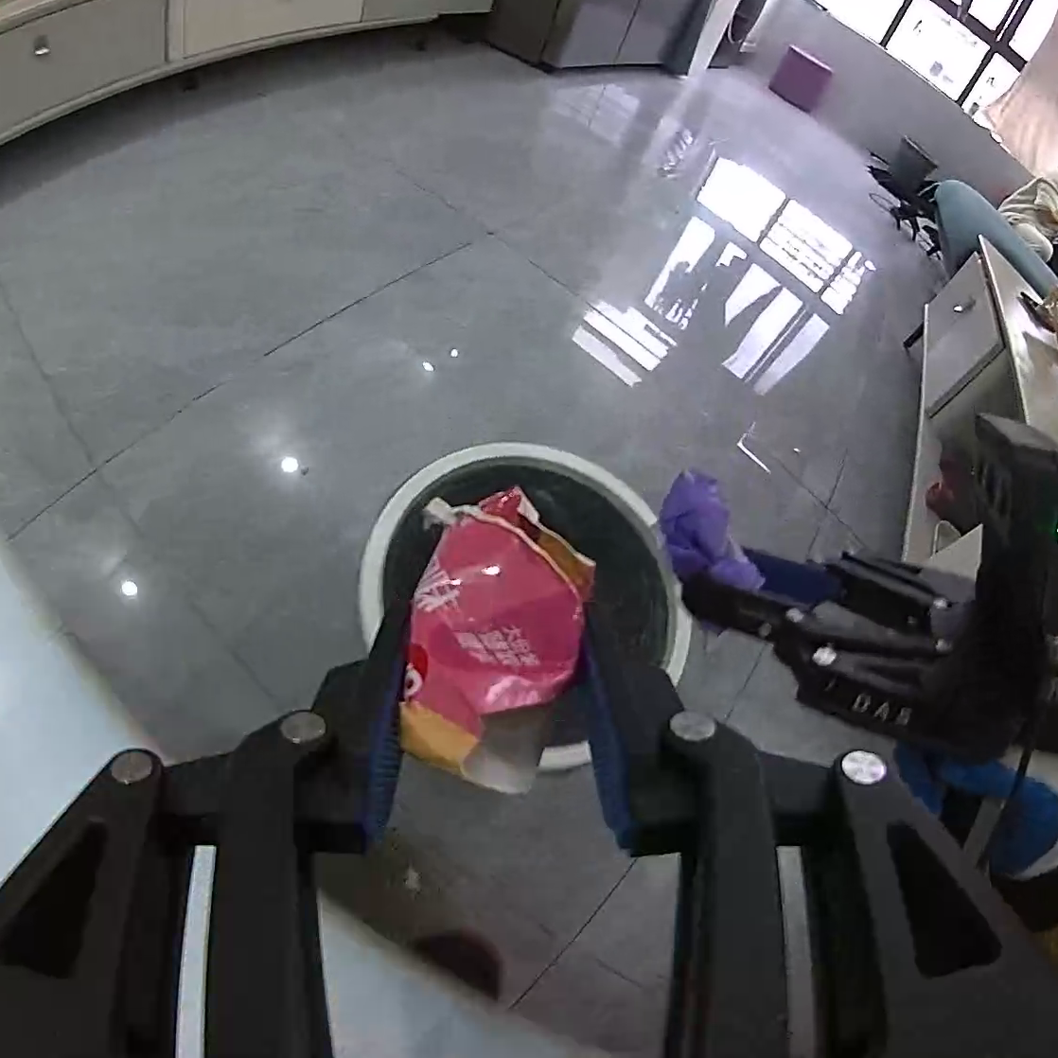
Can the hand, opened 1.6 centimetres, get around the red snack bag near <497, 607>? -> no
Next: the round white-rimmed trash bin near <581, 500> or the red snack bag near <497, 607>, which is closer to the camera? -> the red snack bag
